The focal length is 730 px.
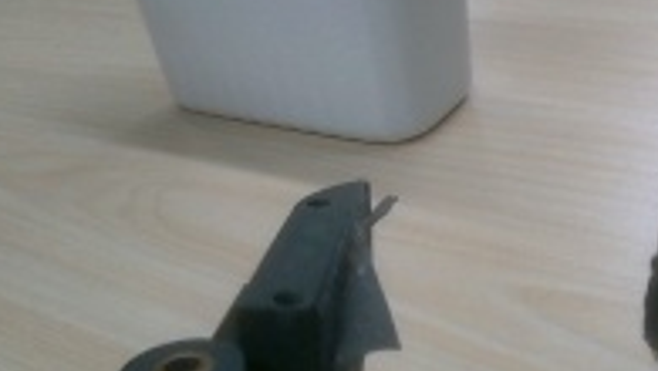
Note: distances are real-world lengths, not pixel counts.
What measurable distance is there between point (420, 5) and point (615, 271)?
124 millimetres

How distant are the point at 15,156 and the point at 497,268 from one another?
23.5cm

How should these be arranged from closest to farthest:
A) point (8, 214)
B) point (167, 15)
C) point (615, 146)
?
point (615, 146) < point (8, 214) < point (167, 15)

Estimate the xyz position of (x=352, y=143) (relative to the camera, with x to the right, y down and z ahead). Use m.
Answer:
(0.011, -0.018, 0.310)

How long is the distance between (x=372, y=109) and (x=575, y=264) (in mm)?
109

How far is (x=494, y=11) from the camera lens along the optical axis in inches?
16.33

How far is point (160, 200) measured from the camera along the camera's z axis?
29.8cm

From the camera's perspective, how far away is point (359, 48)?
0.910 ft

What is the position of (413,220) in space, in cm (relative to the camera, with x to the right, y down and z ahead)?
(3.0, 1.2, 25.4)

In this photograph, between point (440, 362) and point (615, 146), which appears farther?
point (615, 146)

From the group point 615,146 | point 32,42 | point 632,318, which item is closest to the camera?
point 632,318

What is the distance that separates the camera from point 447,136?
30.1 cm

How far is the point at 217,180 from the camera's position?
0.304 meters

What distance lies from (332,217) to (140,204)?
21.7 cm

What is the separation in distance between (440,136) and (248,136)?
0.283 ft

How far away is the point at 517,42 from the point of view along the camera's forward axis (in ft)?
1.228

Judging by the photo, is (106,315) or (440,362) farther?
(106,315)

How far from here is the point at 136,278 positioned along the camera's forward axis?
25.7cm

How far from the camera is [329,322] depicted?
3.08 inches

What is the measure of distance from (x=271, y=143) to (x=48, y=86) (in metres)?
0.167

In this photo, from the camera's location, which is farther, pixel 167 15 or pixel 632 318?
pixel 167 15

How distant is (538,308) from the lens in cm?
20.5

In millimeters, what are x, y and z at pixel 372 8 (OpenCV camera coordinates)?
(16, -64, 266)
